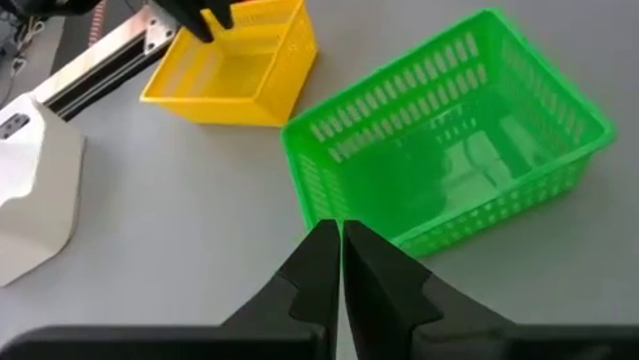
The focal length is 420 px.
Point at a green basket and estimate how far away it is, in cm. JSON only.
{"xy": [461, 135], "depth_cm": 26.4}
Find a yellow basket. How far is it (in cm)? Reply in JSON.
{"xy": [229, 80], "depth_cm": 43.8}
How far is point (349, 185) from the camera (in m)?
0.291
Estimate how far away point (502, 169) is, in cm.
24.0
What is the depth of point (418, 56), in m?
0.256
